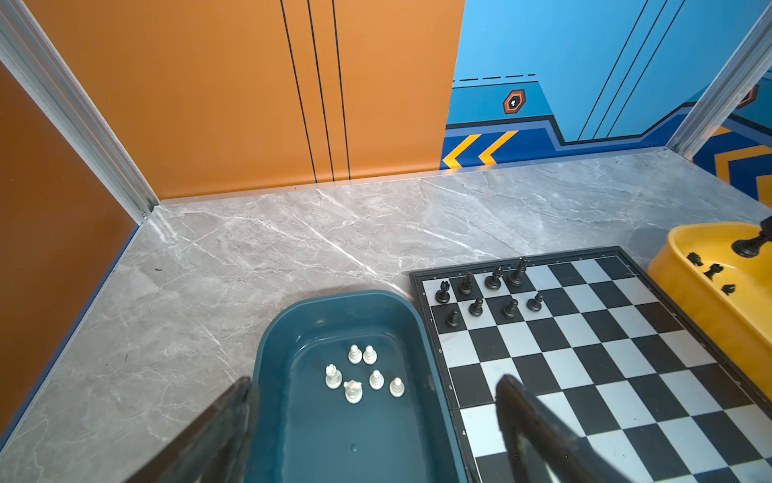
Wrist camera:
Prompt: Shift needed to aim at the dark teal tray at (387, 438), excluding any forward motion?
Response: Move the gripper 13 mm right and 194 mm down.

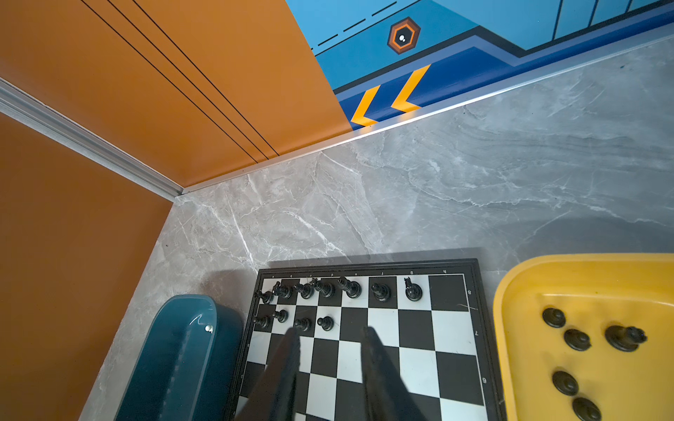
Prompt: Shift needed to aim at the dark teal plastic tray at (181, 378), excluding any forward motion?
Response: Move the gripper 244 mm left and 334 mm down.

